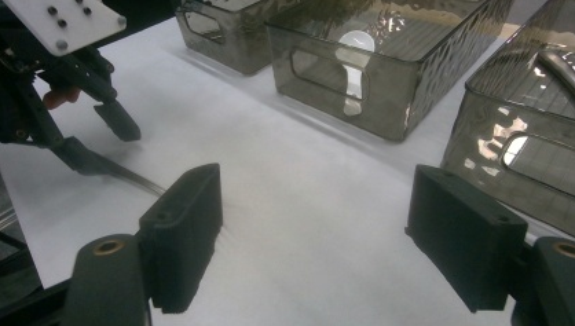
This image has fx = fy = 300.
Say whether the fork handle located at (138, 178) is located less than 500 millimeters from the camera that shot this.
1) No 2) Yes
2) Yes
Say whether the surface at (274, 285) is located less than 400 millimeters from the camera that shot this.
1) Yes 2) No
1) Yes
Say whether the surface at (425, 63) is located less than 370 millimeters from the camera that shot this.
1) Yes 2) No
1) Yes
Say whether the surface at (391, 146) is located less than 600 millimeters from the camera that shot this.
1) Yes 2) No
1) Yes
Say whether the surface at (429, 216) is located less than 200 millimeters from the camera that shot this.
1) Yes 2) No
1) Yes
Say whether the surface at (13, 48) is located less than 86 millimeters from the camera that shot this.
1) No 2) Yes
1) No
